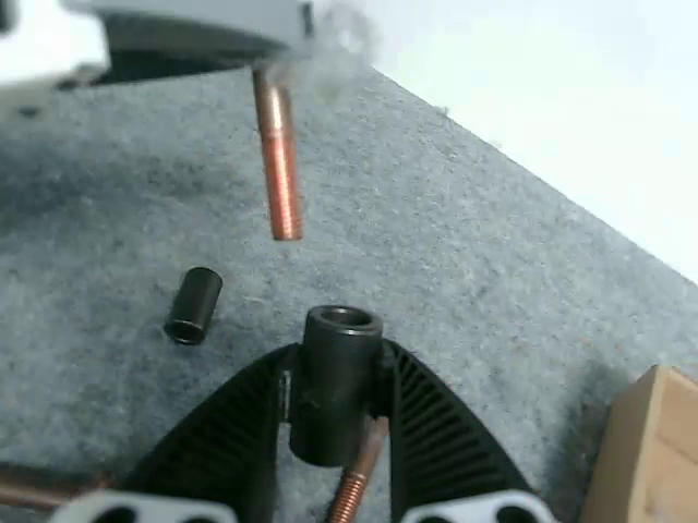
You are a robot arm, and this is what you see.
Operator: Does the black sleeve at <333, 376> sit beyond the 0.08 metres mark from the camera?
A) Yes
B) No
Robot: A
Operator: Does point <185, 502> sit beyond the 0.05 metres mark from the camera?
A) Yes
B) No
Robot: A
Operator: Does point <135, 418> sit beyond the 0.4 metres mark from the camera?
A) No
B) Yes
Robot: A
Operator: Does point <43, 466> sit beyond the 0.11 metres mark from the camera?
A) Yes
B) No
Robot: A
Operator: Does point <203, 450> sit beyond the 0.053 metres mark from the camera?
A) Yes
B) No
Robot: A
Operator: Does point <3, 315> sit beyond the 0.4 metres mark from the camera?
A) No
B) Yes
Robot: A
